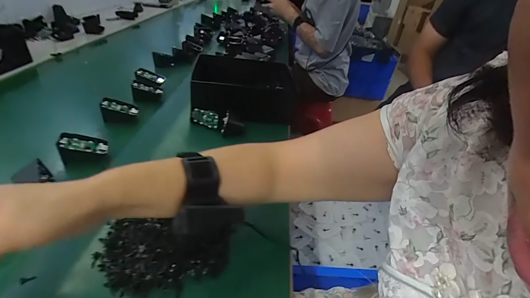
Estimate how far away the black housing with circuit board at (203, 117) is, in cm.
59.2
